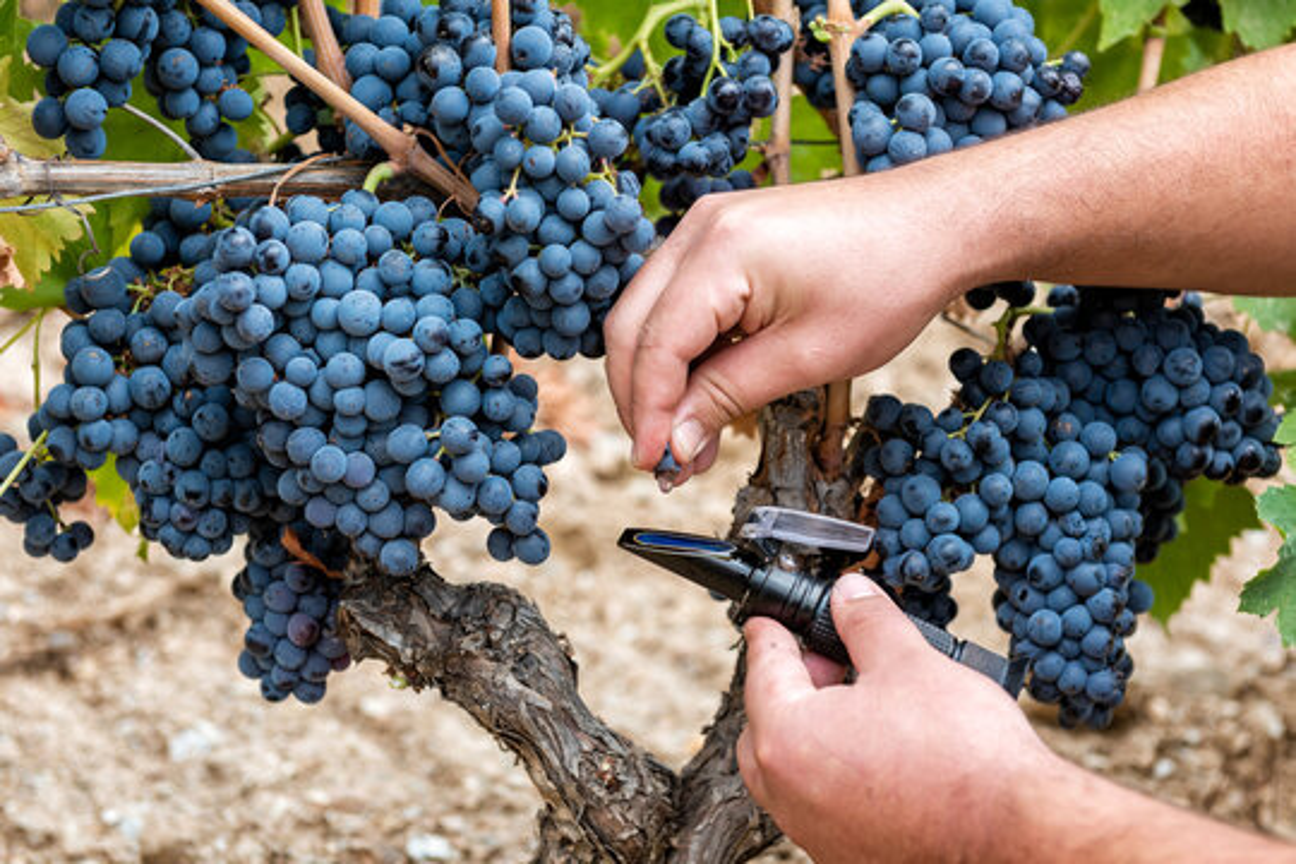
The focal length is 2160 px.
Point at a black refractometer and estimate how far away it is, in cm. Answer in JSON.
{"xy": [790, 584], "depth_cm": 82.6}
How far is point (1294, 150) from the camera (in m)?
0.855
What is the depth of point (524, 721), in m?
0.891
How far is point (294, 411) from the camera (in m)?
0.792
